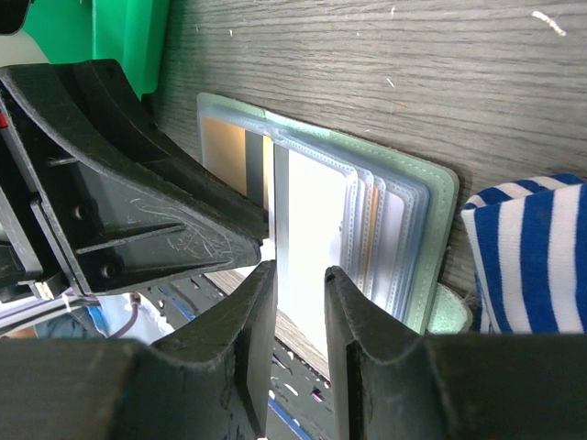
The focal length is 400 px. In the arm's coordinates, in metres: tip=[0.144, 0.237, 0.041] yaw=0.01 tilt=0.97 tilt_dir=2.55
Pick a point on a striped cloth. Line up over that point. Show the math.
Striped cloth: pixel (585, 247)
Spot straight below the gripper: (339, 256)
Error right in the picture ≈ 0.084 m
Error up in the picture ≈ 0.042 m
Picture right, in the arm's axes = (cos(yaw), sin(yaw)) = (cos(0.01), sin(0.01)) = (1.000, 0.010)
Picture up, in the arm's axes = (-sin(yaw), cos(yaw)) = (-0.010, 1.000)
Move = error right × picture right + error up × picture up = 0.084 × (1.000, 0.010) + 0.042 × (-0.010, 1.000) = (0.084, 0.043) m
Goal = tip + move = (0.144, 0.237) + (0.084, 0.043) = (0.228, 0.280) m
Distance to move = √(0.084² + 0.043²) = 0.094 m
Lined up before the move (within 0.02 m)? 0.094 ≥ 0.02, so no
